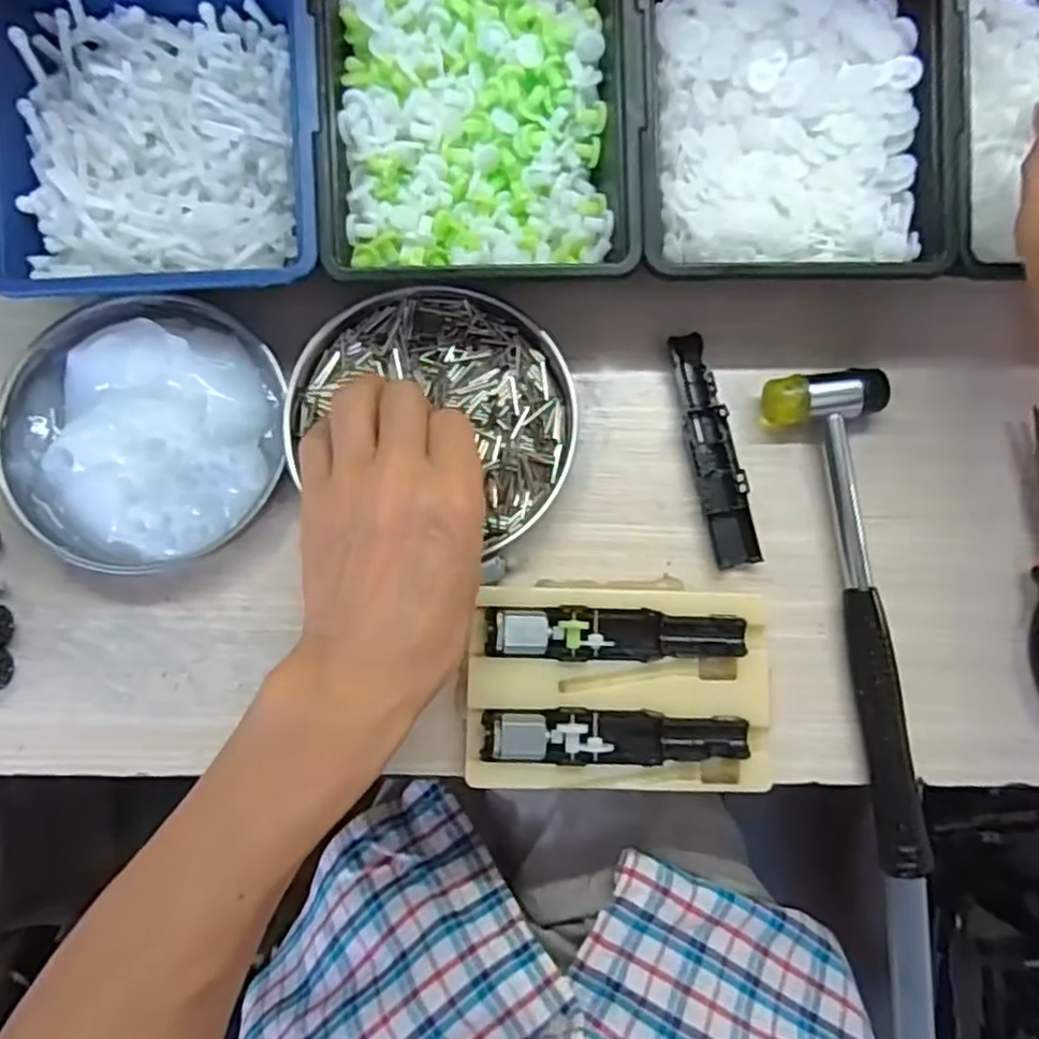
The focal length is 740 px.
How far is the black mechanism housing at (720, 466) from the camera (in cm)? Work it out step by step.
Endpoints: (685, 335), (742, 567)
Actual size ≈ 12.0 cm
Apparent size = √((742 - 685)² + (567 - 335)²) = 239 px
Depth = focal length × actual size / apparent size = 740 × 12.0 / 239 = 37.2 cm
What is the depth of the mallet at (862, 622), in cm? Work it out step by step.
Endpoints: (841, 369), (889, 876)
Actual size ≈ 24.5 cm
Apparent size = √((889 - 841)² + (876 - 369)²) = 509 px
Depth = focal length × actual size / apparent size = 740 × 24.5 / 509 = 35.6 cm
